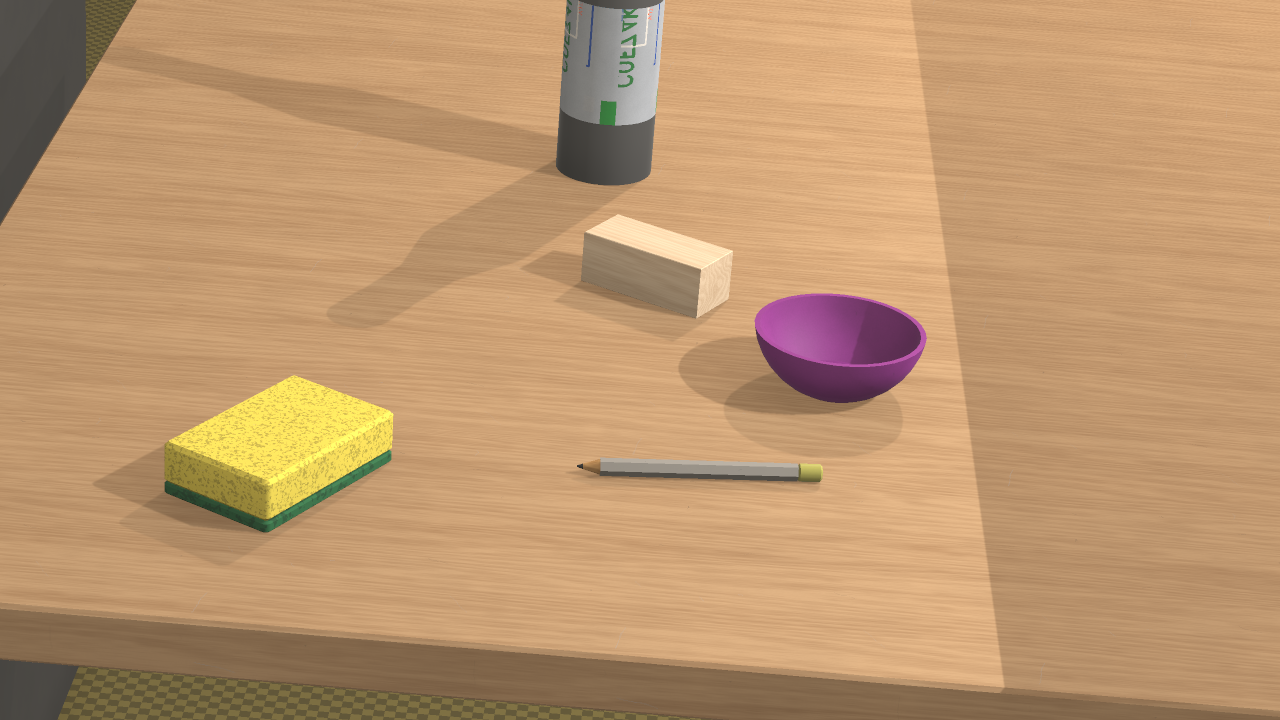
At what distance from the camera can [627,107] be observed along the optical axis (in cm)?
181.8

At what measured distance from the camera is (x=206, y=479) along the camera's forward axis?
1418 millimetres

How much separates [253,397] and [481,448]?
0.390 feet

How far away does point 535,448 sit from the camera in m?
1.510

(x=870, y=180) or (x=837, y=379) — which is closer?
(x=837, y=379)

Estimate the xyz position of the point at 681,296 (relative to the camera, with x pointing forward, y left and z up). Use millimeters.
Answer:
(1668, -23, 36)

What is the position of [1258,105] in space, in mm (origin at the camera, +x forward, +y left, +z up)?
(2060, -430, 177)

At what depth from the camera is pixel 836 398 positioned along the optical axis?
5.147 ft

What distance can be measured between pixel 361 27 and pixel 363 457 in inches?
26.36

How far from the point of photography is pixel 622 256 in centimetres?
168.2

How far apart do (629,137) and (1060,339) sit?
0.312 m

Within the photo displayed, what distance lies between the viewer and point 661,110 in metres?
1.963

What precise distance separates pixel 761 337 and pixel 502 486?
7.21 inches

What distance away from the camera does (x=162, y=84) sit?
1.938 meters

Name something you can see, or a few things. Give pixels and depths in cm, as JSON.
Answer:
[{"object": "bowl", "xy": [838, 345], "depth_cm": 162.6}, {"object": "sponge", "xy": [278, 453], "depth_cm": 142.4}]

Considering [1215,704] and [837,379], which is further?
[837,379]

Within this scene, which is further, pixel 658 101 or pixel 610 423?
pixel 658 101

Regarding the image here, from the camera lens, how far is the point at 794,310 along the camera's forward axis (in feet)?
5.320
